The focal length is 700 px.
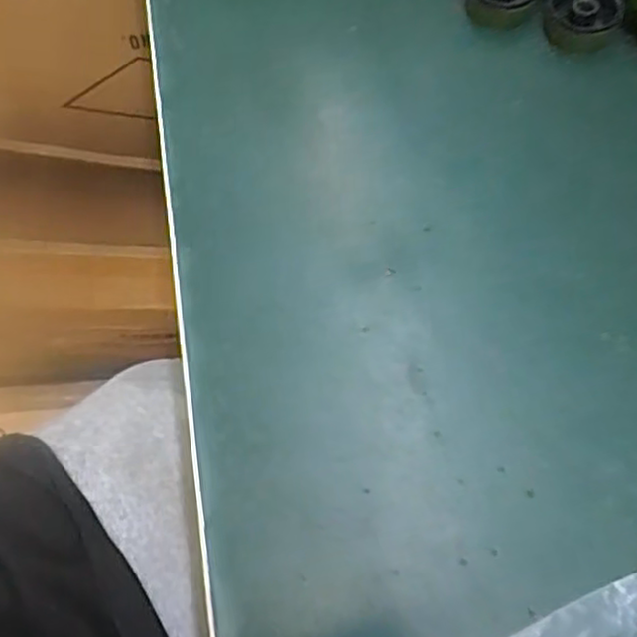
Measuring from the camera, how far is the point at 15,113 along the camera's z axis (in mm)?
902

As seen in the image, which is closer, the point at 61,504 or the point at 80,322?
the point at 61,504

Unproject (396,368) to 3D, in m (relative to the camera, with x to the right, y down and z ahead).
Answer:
(0.022, 0.014, 0.200)

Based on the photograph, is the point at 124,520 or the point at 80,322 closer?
the point at 124,520

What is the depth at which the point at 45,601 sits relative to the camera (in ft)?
1.118

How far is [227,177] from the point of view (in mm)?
237

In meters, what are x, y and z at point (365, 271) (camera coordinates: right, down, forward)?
(0.014, -0.014, 0.215)

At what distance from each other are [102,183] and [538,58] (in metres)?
0.736

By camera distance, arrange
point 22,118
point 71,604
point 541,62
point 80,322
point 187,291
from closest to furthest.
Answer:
point 187,291 < point 541,62 < point 71,604 < point 80,322 < point 22,118

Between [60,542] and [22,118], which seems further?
[22,118]

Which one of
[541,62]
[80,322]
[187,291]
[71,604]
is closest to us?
[187,291]

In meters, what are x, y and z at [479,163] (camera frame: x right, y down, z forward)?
(0.054, -0.052, 0.236)

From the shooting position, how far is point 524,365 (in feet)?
0.659

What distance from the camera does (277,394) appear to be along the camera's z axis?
0.199 meters

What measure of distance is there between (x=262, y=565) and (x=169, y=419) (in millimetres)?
242

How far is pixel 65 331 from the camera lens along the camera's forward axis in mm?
817

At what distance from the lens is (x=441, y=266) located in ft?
0.708

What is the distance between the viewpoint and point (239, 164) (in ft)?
0.791

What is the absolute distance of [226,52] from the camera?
0.867ft

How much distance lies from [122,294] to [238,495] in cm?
63.2

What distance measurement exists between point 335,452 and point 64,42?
0.804 m

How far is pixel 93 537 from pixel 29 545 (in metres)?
0.031

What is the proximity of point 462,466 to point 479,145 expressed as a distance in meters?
0.113
